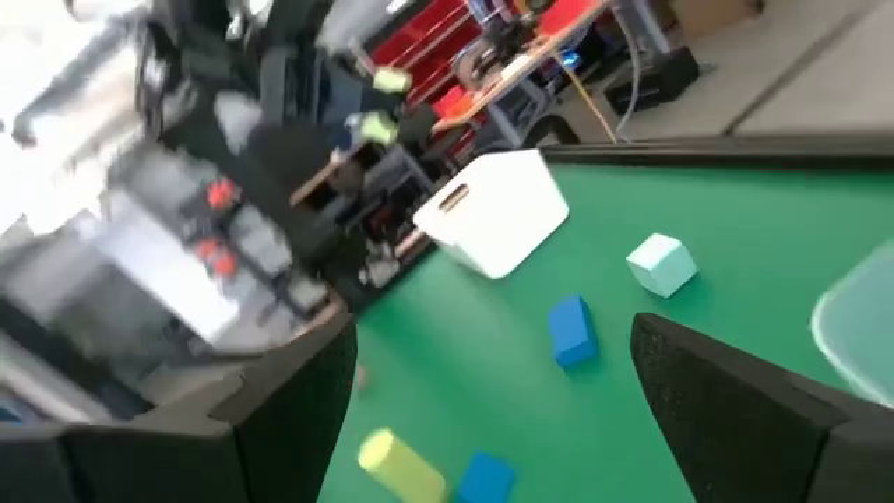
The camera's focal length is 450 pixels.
Q: Along the gripper's pointing direction, would the yellow cylinder near (389, 460) lie beyond a 20 cm advance? Write 1 for yes and 0 for no.
A: 0
Q: How far away from the viewer does the block near (660, 260) sit? Report lengths in centimeters. Reply in plain English.
A: 30.7 cm.
Q: How much lateral travel brings the tool tip in line with the yellow cylinder near (389, 460)? Report lengths in centimeters. Reply in plain English.
A: About 4.9 cm to the left.
Q: For the yellow cylinder near (389, 460), give the up-or-down offset from the gripper's boresight in the wrist image. Report lengths in centimeters. Reply in plain English.
A: Nudge it 17.1 cm down.
Q: What's the sideways correction so the jaws line up with the block near (660, 260)? Report lengths in centimeters. Reply in plain English.
A: 13.4 cm to the right, more or less.
